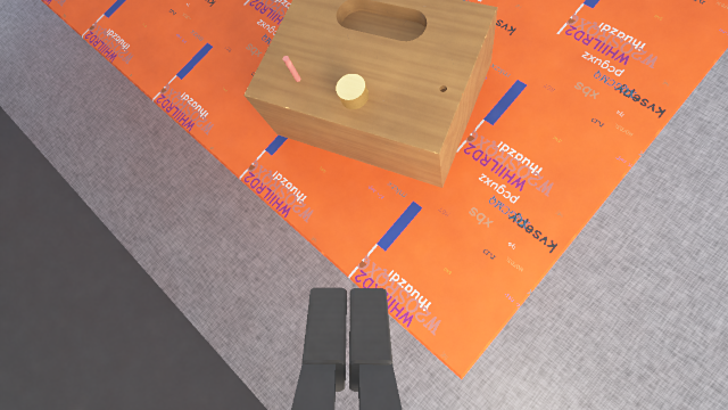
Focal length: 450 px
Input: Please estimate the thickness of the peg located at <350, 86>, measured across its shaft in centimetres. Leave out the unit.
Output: 2.3
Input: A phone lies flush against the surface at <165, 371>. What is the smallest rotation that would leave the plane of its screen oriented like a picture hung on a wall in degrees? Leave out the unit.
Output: 0
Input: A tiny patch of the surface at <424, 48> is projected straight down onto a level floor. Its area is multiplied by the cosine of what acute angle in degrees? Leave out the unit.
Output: 0
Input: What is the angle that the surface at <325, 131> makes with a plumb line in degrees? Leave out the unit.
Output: 0
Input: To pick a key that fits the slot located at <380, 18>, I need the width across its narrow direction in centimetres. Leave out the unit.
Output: 3.2
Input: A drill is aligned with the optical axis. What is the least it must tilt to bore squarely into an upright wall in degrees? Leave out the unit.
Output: 69
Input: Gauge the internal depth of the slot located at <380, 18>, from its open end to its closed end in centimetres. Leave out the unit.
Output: 1.6
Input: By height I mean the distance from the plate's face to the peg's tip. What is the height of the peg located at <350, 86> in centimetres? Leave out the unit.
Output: 1.5
